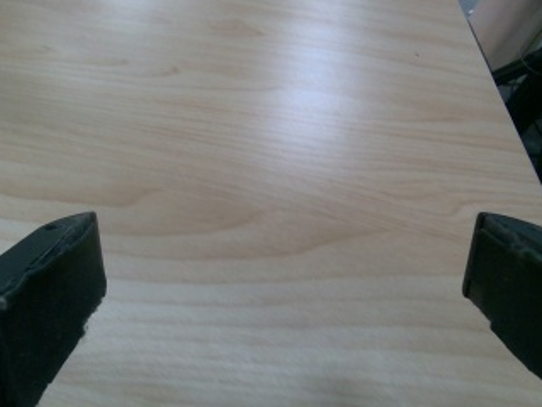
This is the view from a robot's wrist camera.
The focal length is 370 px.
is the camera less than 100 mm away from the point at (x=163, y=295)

No

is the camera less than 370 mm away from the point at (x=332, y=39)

Yes

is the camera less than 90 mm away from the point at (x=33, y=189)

No

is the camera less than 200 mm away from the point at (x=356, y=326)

Yes

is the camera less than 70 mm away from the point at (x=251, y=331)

No

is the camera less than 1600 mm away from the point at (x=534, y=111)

Yes

